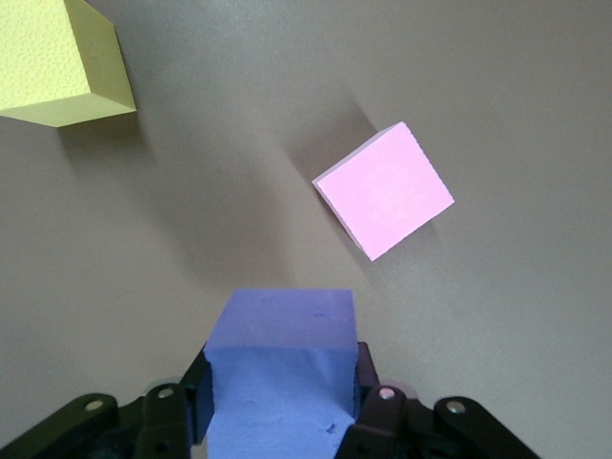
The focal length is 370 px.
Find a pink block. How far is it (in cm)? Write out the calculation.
Pixel: (385, 190)
Edge pixels: (341, 221), (427, 159)
Span in the image = √((427 − 341)² + (221 − 159)²) = 106 px
Physical span ≈ 6.4 cm
Depth = focal length × physical span ÷ span in the image = 370 × 6.4 ÷ 106 = 22.3 cm
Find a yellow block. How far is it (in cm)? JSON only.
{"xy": [62, 71], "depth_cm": 20.5}
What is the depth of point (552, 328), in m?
0.304
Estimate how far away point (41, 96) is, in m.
0.206
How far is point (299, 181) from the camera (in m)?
0.279
